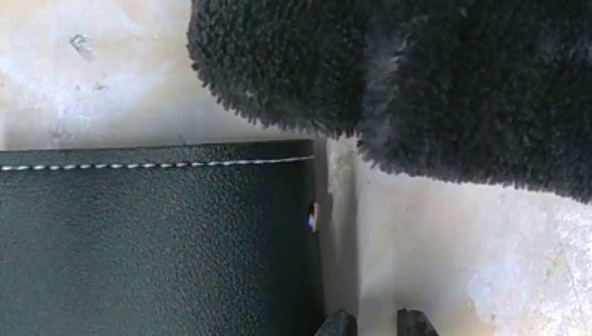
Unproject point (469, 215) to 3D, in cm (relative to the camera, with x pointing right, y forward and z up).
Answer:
(3.8, 14.3, -1.0)

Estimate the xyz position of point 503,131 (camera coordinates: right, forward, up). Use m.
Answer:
(0.027, 0.085, 0.005)

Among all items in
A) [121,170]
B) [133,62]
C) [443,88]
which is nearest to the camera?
[443,88]

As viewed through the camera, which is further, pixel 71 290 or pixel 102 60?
pixel 102 60

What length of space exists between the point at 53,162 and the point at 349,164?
5.9cm

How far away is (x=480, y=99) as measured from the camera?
0.266 feet

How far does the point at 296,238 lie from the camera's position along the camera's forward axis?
137 millimetres

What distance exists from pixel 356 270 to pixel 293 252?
1.9cm

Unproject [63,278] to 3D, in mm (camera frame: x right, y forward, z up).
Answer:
(-44, 135, -22)

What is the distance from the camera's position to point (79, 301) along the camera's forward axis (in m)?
0.14

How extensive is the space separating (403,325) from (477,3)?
0.07 m

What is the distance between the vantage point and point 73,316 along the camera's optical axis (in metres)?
0.14

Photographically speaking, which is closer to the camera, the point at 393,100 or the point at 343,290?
the point at 393,100

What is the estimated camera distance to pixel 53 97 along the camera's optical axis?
0.16 m

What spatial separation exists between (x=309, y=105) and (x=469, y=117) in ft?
0.07

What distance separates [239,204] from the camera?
0.13 m

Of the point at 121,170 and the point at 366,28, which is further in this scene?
the point at 121,170

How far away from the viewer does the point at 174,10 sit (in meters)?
0.15

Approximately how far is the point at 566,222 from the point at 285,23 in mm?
84

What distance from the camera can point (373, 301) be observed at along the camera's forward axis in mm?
149

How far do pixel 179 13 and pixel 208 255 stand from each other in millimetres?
55

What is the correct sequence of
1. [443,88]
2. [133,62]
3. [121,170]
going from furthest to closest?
[133,62]
[121,170]
[443,88]

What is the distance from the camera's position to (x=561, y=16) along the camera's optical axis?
7.6cm
